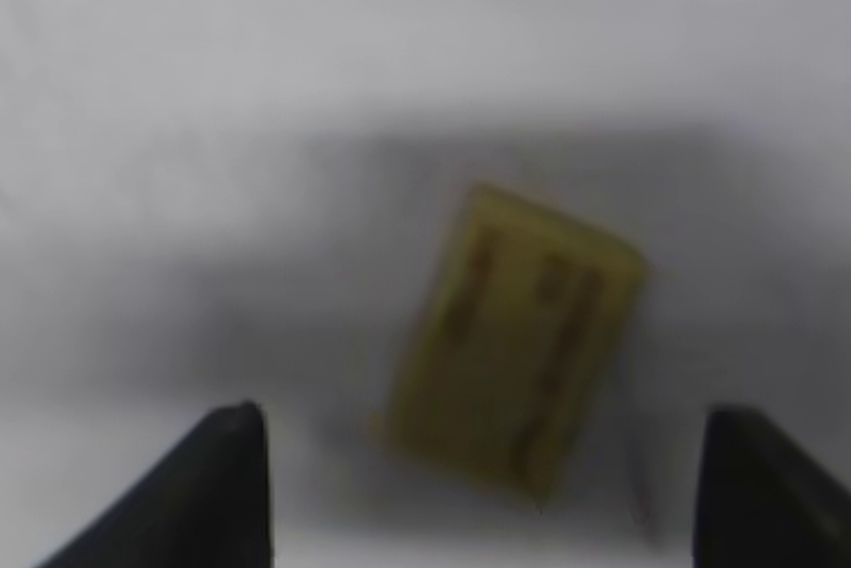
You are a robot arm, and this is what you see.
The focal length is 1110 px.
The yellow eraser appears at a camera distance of 0.14 m.
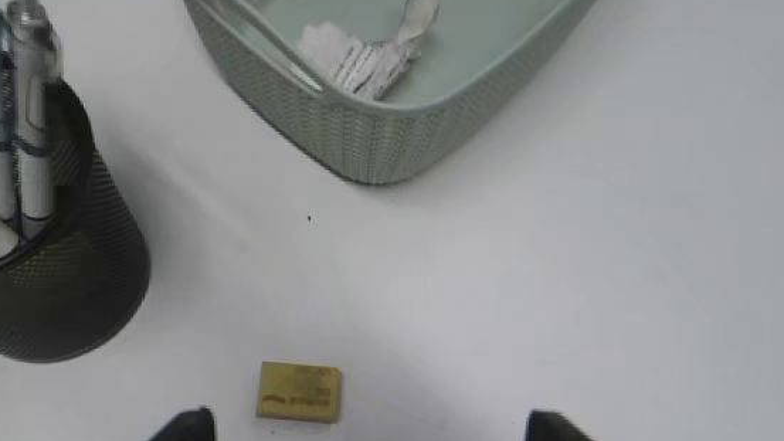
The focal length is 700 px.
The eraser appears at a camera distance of 0.28 m.
